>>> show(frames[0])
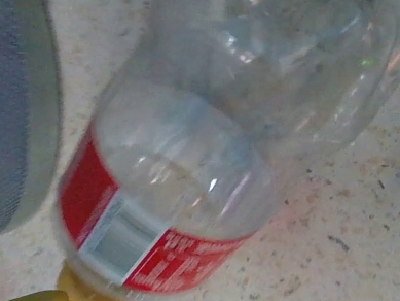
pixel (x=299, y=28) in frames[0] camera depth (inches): 4
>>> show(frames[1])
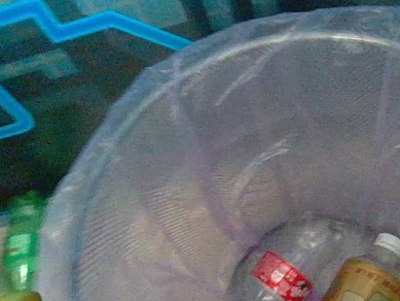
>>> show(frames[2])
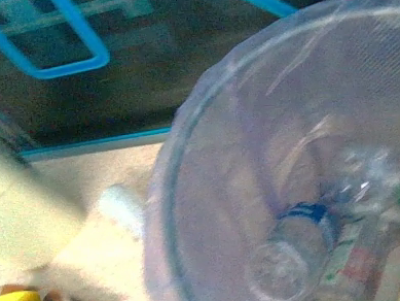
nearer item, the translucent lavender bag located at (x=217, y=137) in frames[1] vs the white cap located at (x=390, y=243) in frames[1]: translucent lavender bag
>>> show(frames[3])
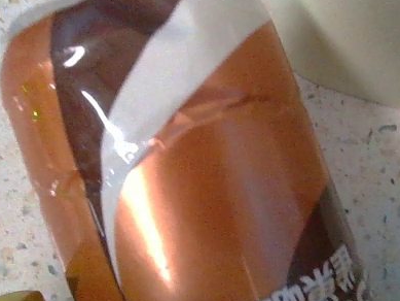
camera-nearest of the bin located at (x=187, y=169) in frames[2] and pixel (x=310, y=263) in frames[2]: bin located at (x=187, y=169) in frames[2]
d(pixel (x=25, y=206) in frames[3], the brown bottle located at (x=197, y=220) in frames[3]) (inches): 3
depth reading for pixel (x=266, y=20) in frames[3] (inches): 3
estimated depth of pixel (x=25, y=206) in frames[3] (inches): 5
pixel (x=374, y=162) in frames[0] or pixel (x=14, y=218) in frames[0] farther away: pixel (x=14, y=218) in frames[0]
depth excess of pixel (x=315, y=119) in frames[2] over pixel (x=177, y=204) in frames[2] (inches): 4
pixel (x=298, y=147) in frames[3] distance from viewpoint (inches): 3
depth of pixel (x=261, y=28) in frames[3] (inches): 3
